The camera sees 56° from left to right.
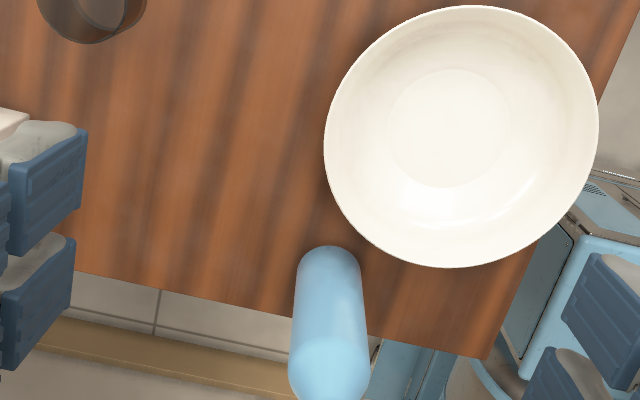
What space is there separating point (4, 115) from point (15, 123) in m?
0.015

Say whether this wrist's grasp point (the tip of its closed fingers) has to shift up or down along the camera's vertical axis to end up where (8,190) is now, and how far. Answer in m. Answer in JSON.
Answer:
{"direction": "up", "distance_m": 0.021}

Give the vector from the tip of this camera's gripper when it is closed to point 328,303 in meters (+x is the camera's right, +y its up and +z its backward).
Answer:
(0.006, -0.060, -0.310)

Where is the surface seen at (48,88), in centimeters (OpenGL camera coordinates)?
(-22.8, 9.4, -50.1)

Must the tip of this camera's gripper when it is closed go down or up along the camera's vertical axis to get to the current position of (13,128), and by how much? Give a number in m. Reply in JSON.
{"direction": "up", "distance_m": 0.077}

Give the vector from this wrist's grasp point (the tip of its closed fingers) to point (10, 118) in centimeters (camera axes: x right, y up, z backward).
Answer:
(-25.4, 8.6, -34.1)

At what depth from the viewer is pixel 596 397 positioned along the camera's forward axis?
136 millimetres

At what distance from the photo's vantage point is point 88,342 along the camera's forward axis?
144.0 centimetres

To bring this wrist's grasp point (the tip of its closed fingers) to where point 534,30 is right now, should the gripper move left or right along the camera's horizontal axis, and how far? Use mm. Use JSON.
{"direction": "right", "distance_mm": 155}

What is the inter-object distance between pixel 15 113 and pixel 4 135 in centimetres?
3.7

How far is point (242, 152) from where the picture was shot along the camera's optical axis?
52.1 centimetres

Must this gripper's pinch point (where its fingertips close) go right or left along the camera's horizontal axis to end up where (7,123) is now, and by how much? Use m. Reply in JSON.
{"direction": "left", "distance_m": 0.251}

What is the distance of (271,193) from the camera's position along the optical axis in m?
0.535

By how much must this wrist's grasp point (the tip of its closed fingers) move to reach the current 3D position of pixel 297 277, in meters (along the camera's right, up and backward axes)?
(-0.021, -0.050, -0.386)

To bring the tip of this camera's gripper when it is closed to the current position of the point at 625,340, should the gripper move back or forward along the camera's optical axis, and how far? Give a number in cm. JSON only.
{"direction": "back", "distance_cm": 2.5}

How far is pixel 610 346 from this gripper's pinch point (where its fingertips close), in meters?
0.066

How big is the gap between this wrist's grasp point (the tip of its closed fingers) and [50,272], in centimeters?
6.3

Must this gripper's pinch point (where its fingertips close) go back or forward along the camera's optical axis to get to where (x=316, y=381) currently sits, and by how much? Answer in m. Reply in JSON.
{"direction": "forward", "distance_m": 0.247}

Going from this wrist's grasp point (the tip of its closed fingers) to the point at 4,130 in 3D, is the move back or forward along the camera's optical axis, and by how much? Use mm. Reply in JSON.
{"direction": "forward", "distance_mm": 322}
